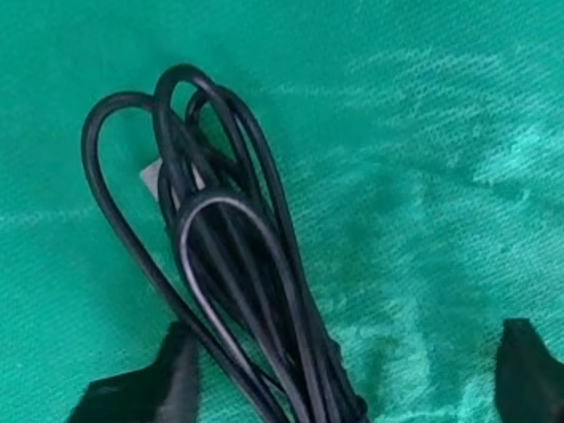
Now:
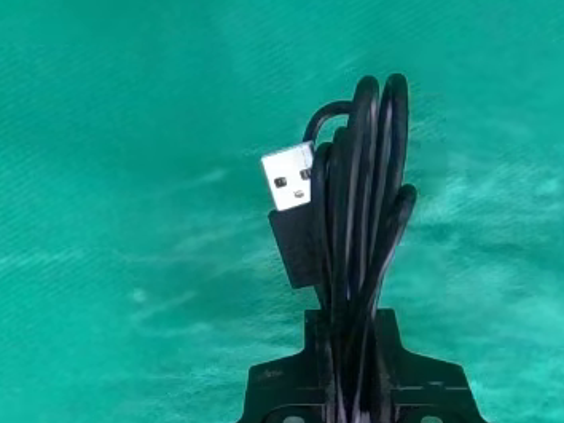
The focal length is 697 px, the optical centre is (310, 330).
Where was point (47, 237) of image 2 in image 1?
[49, 190]
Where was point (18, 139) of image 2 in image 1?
[13, 73]
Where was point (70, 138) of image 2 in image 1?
[75, 71]
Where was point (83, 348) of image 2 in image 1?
[93, 320]
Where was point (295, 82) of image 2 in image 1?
[343, 5]
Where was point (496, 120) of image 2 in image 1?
out of view
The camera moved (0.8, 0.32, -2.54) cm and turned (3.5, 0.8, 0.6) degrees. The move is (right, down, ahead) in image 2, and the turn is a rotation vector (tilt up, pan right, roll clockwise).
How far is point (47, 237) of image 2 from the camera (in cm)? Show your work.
Same point in image 1: (49, 190)
Lens distortion: small
With the camera's turn undone = (49, 190) rotated by (-3.5, -0.8, -0.6) degrees = (39, 236)
Parallax in x = 39 - 47 = -8 px, too small to triangulate
Depth by eye ≈ 17.6 cm
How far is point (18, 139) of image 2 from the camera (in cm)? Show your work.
Same point in image 1: (13, 73)
Lens distortion: small
With the camera's turn undone = (13, 73) rotated by (-3.5, -0.8, -0.6) degrees = (5, 122)
Parallax in y = 122 - 139 = -17 px
Pixels from centre = 122 - 330 = -208 px
Depth = (focal length · move down - pixels from centre · move ahead) / parallax = (697 · 0.32 - (-208) · (-2.54)) / (-17) = (223.04 - 528.32) / (-17) = -305.28 / (-17) = 18.0 cm
